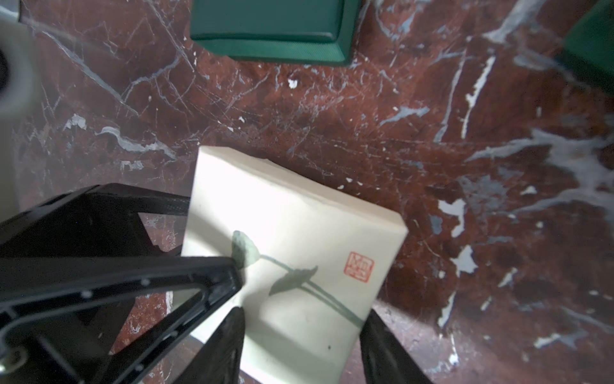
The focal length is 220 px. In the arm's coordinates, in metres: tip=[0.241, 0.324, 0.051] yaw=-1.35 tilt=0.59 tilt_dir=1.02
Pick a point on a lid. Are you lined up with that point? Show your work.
Lid: at (282, 206)
Spot straight below the gripper: (301, 316)
Error right in the picture ≈ -0.003 m
Error up in the picture ≈ 0.047 m
Picture right, in the arm's axes = (cos(yaw), sin(yaw)) = (cos(-1.35), sin(-1.35)) = (0.219, -0.976)
Picture up, in the arm's axes = (-sin(yaw), cos(yaw)) = (0.976, 0.219)
Move = error right × picture right + error up × picture up = -0.003 × (0.219, -0.976) + 0.047 × (0.976, 0.219) = (0.045, 0.013) m
Target = tip + move = (0.241, 0.324) + (0.045, 0.013) = (0.286, 0.337) m
Distance to move = √(0.045² + 0.013²) = 0.047 m
Lined up (within 0.02 m)? 0.047 ≥ 0.02, so no
